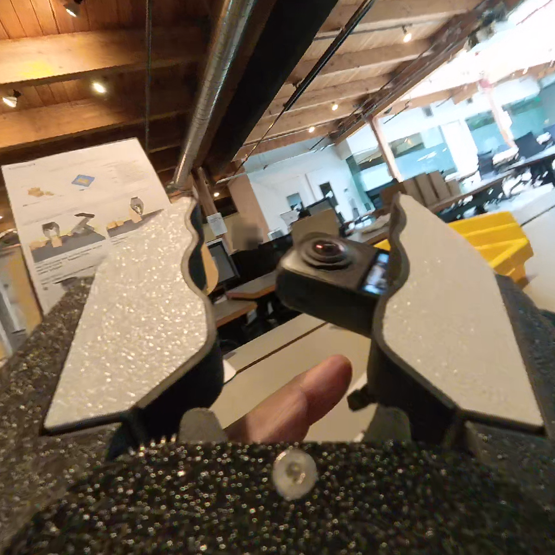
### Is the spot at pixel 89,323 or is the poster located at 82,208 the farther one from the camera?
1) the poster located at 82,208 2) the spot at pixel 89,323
1

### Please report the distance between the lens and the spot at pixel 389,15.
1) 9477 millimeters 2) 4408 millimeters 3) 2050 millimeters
2

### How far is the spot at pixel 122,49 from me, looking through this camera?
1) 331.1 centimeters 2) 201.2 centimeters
1

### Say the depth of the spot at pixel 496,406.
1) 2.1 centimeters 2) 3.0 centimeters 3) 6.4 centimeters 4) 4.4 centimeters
3

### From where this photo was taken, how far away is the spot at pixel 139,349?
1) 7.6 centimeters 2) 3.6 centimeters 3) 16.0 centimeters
1

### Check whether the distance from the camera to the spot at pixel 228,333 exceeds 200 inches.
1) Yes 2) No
2

